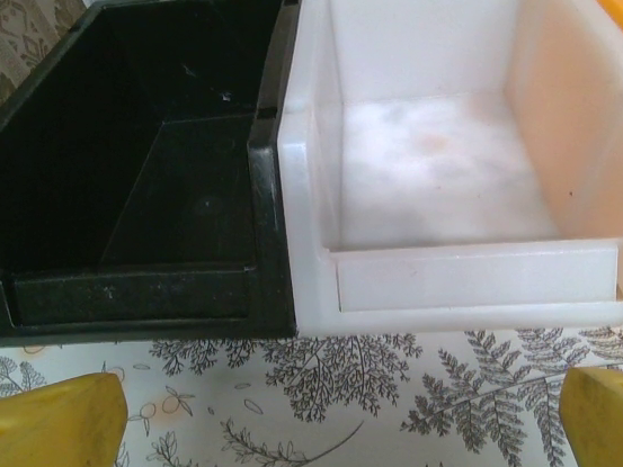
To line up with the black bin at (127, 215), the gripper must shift left.
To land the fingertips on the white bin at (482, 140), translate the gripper 3 inches right, 0 inches up and 7 inches forward.
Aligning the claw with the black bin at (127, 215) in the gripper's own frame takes 5 inches left and 1 inch down.
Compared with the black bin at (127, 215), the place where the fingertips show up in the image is lower.
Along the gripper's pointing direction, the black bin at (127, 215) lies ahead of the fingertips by 6 inches.
